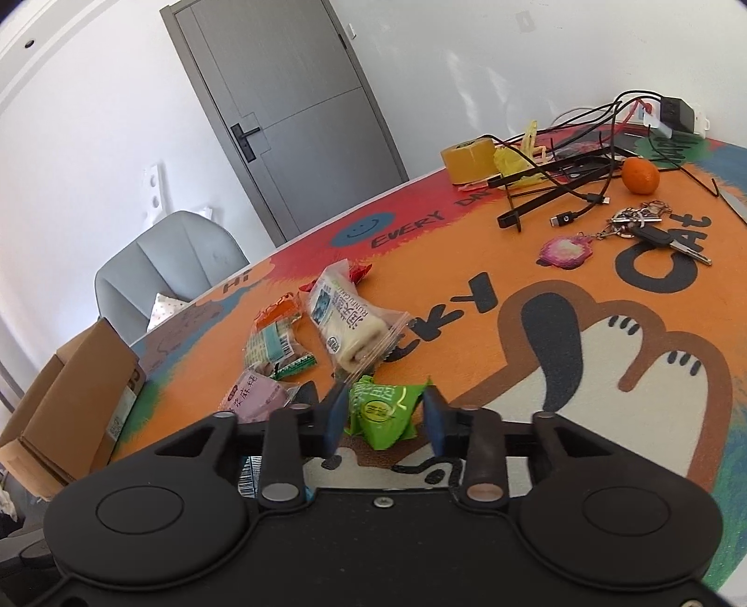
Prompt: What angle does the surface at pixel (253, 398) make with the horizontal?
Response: 14°

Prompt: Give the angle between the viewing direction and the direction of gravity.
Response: 60°

